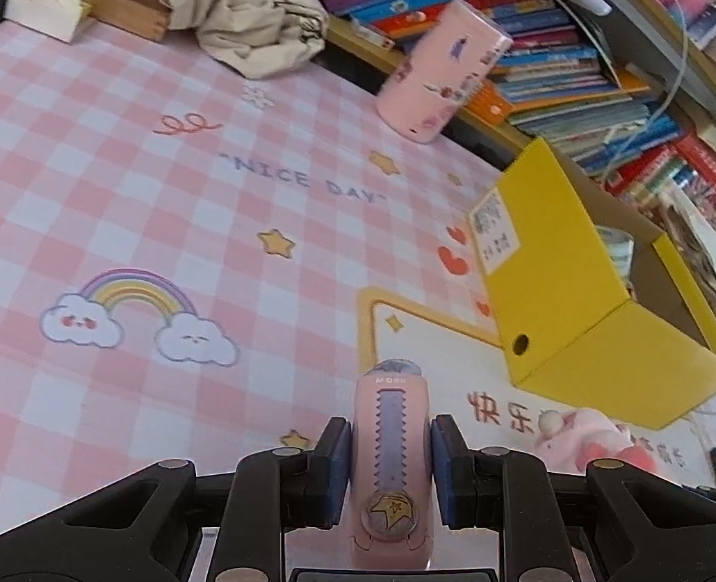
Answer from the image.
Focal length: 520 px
In camera coordinates, the spot at pixel [459, 514] has a depth of 94 mm.
The straight-line distance between the spot at pixel [484, 170] and the slim pink utility knife @ [391, 449] is 586 mm.
The estimated depth of the slim pink utility knife @ [391, 449] from the camera is 125 mm.
Taking depth into account, the spot at pixel [62, 291] and the spot at pixel [156, 406] are 78 mm apart.
The spot at pixel [238, 172] is at a depth of 372 mm.
The depth of the spot at pixel [156, 406] is 230 mm.
Comparing how far the spot at pixel [62, 291] and the spot at pixel [484, 170] are from the camera, the farther is the spot at pixel [484, 170].
The spot at pixel [218, 171] has a depth from the camera of 361 mm.
